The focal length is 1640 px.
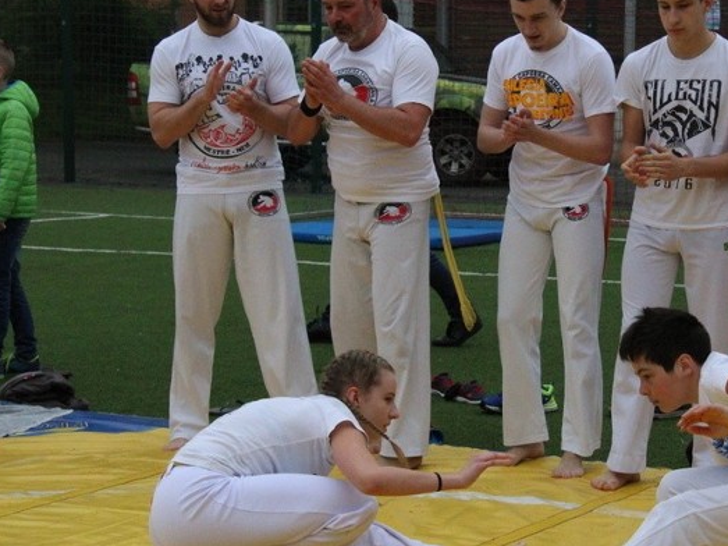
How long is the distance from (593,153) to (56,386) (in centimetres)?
302

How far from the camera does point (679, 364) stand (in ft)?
15.0

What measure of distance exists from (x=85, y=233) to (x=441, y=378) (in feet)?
22.4

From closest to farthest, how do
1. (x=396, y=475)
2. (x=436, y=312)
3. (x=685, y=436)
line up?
(x=396, y=475) < (x=685, y=436) < (x=436, y=312)

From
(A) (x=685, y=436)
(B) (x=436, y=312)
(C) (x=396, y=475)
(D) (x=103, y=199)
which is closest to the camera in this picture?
(C) (x=396, y=475)

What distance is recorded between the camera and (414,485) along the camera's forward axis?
452 cm

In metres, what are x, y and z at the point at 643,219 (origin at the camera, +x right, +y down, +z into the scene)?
(1.10, -0.21, 6.42)

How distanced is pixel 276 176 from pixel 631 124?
1.50m

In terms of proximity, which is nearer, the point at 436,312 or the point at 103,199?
the point at 436,312

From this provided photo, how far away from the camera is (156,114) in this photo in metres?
6.87

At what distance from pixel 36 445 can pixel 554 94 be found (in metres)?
2.64

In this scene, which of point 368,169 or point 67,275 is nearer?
point 368,169

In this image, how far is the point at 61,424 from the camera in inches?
297

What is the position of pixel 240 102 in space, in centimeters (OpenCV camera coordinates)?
(-50, -68, 665)

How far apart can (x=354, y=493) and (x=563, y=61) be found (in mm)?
2454

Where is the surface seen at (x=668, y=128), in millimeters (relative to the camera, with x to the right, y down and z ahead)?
(1188, -562, 6373)

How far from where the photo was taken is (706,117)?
6282 millimetres

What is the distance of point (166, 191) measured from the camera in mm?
18209

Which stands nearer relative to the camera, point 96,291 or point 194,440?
point 194,440

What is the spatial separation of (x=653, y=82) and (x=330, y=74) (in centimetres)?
126

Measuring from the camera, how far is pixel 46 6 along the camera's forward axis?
888 inches

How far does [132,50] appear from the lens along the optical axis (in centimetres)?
2094

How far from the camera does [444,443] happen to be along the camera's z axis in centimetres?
722
